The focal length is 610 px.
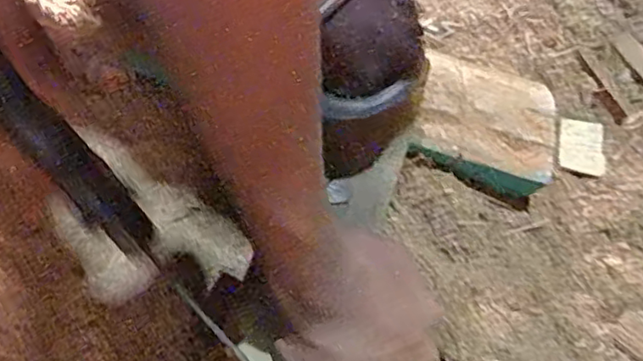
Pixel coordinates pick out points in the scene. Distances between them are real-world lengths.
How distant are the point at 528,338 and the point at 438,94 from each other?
173 mm

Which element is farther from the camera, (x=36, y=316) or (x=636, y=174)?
(x=636, y=174)

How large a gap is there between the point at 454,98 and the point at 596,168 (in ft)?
0.41

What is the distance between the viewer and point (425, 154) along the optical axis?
1.486 feet

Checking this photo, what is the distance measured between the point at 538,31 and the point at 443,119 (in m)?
0.14

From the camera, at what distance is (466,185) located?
0.46 m

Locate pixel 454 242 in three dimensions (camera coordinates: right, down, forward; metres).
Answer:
(0.088, 0.040, 0.450)

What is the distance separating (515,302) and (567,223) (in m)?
0.08

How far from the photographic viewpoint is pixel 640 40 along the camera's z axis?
1.770ft

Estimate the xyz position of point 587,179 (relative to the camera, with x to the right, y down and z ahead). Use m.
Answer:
(0.192, -0.004, 0.493)

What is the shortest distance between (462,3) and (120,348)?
15.42 inches

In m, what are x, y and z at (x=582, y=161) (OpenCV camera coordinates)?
(0.191, -0.018, 0.497)

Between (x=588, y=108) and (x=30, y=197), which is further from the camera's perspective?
(x=588, y=108)

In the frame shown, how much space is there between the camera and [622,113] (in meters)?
0.52

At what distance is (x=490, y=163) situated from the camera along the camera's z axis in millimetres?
451

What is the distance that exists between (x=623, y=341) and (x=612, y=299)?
26 mm

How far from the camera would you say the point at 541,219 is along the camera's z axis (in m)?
0.48

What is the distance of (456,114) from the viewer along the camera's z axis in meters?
0.46

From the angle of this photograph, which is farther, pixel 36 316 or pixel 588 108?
pixel 588 108

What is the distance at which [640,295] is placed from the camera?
46.8cm

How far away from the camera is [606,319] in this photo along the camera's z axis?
459mm
